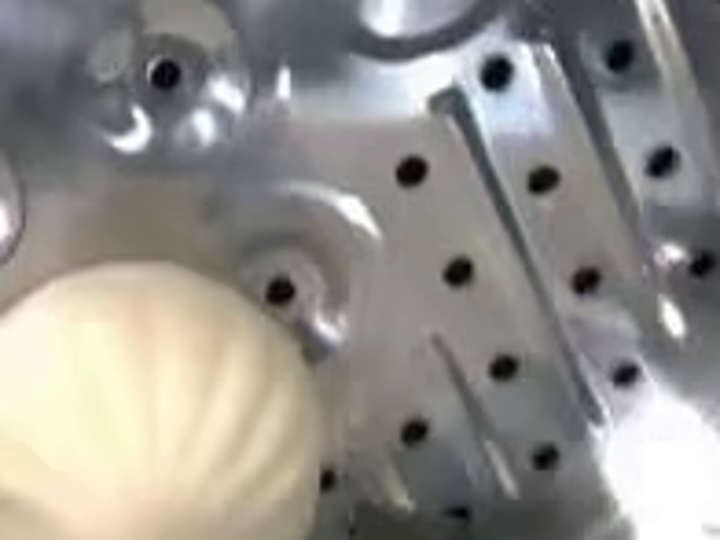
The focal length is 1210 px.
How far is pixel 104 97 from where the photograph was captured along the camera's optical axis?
230 mm

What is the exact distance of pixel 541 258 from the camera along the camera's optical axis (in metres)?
0.264

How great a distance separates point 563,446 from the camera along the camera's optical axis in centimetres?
28.0

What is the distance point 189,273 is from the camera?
0.240m

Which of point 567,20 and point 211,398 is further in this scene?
point 567,20

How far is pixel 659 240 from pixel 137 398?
11.8 centimetres

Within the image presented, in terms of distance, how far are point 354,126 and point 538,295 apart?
5.5 cm

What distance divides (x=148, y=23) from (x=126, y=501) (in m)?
0.090

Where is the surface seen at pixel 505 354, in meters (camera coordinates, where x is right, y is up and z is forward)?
(0.029, -0.018, 0.270)

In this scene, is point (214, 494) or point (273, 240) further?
point (273, 240)

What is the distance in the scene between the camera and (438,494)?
0.911 ft

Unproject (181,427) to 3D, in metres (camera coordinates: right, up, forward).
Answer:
(-0.032, -0.028, 0.214)

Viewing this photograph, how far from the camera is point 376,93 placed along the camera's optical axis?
24.3cm

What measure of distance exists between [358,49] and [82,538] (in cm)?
10.7

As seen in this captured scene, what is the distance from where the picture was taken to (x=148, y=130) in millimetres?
234

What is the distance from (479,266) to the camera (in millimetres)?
262
